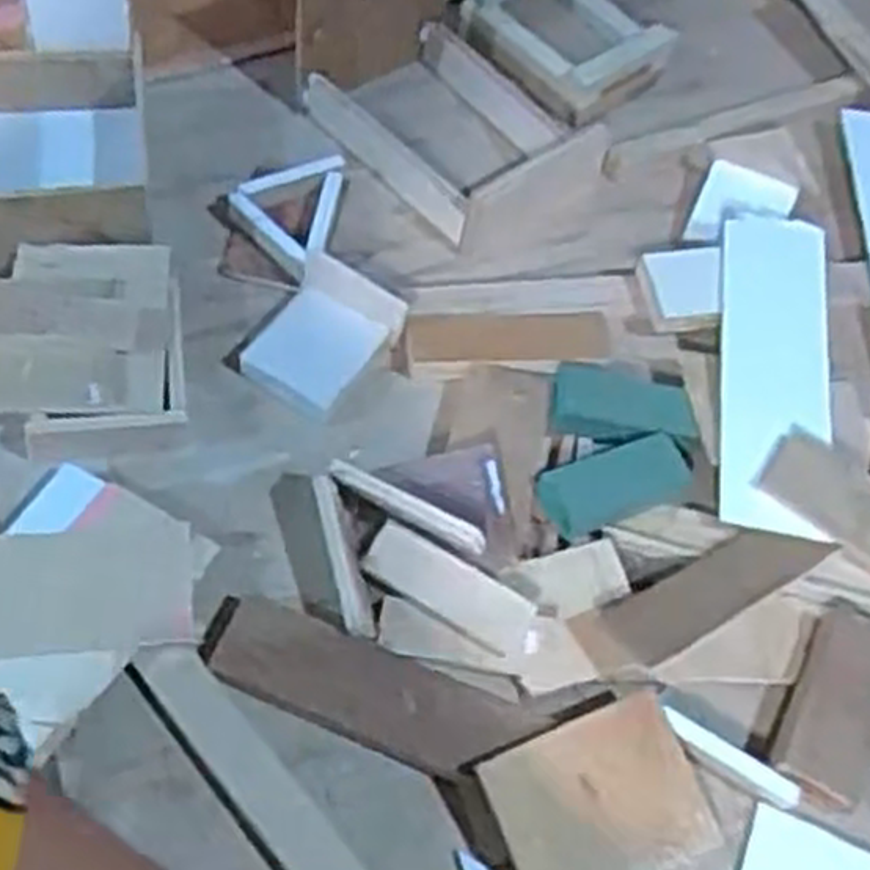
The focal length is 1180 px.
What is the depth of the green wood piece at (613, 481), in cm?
65.4
